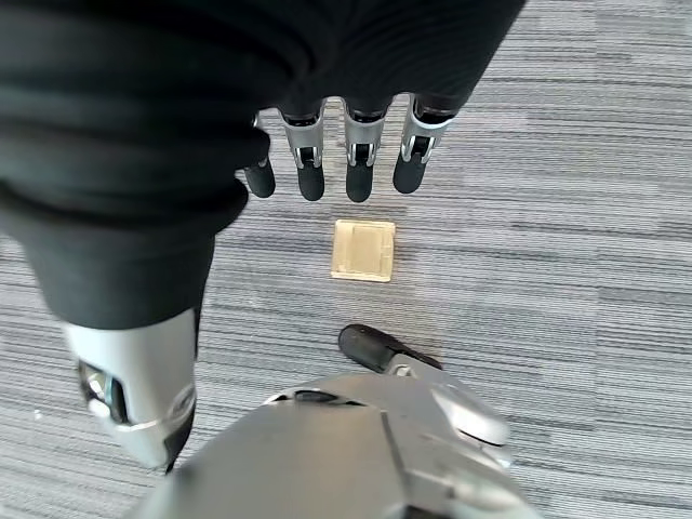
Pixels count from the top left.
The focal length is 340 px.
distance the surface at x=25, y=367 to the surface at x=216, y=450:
778 millimetres
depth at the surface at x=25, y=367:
676 millimetres
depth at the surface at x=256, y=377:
600 millimetres
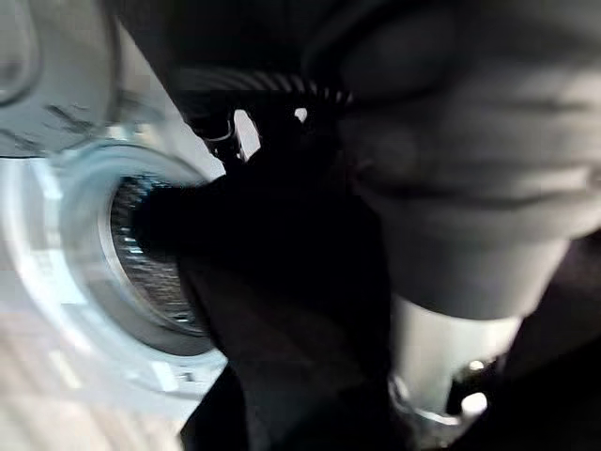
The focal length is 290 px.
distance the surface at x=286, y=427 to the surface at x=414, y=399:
43 millimetres
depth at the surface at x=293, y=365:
91 millimetres
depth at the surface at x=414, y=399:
90 millimetres
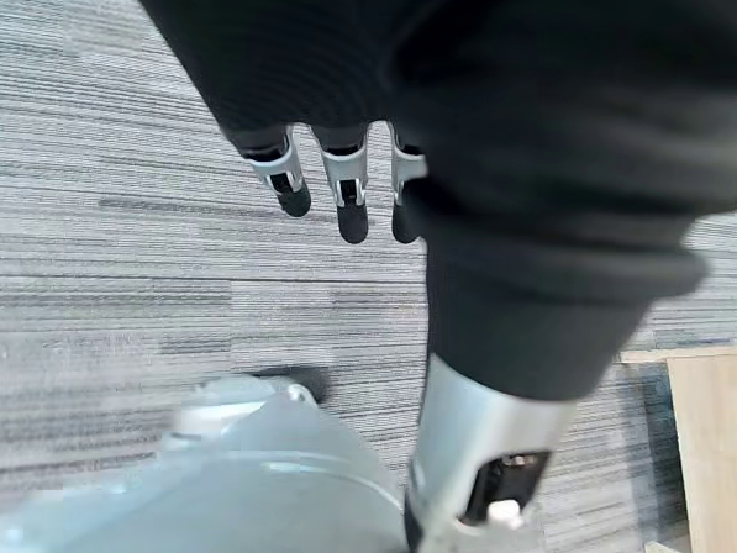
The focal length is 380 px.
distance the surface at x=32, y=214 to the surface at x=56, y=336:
155 millimetres
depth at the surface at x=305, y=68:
67 millimetres
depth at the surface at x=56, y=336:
485 millimetres
